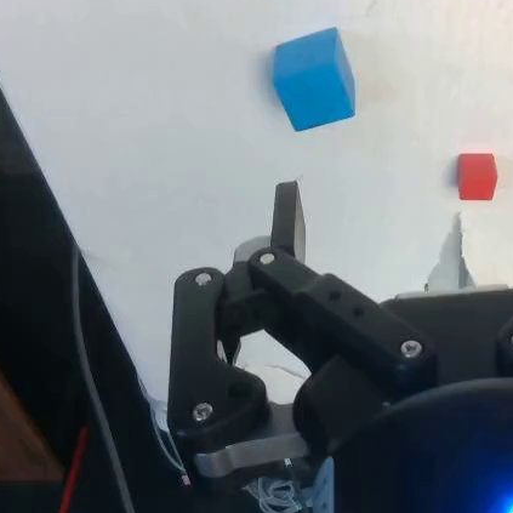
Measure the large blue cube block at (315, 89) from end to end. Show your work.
True size ≈ 6.4 cm
Opposite edges: (300, 38), (326, 123)
Size in the image = √((326 − 300)² + (123 − 38)²) = 89 px
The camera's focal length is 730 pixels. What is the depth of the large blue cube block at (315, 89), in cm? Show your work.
Depth = focal length × true size ÷ size in the image = 730 × 6.4 ÷ 89 = 52.5 cm
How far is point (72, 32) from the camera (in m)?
0.572
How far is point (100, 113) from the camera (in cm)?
62.5
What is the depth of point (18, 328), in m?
1.700
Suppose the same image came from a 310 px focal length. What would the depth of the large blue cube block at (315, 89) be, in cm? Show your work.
Depth = focal length × true size ÷ size in the image = 310 × 6.4 ÷ 89 = 22.3 cm
